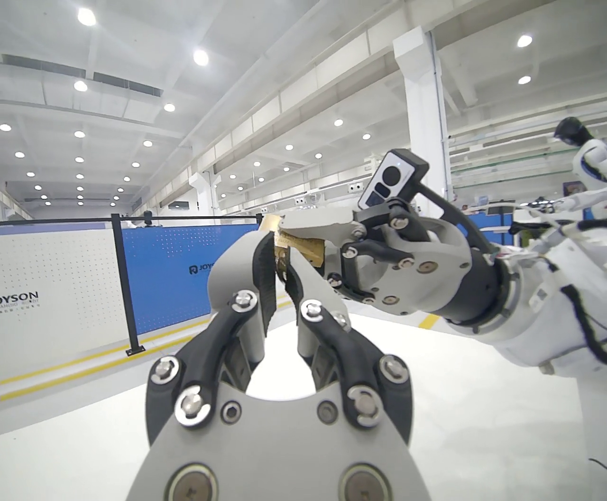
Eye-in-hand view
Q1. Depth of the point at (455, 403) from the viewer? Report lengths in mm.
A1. Around 317 millimeters

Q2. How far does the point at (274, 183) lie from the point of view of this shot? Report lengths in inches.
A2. Around 282.8 inches

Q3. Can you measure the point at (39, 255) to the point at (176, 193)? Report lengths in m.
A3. Around 6.605 meters

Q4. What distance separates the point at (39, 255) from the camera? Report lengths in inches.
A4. Around 58.2 inches

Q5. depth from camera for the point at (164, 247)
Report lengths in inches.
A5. Around 81.2 inches

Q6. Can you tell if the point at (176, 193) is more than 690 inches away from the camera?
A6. No

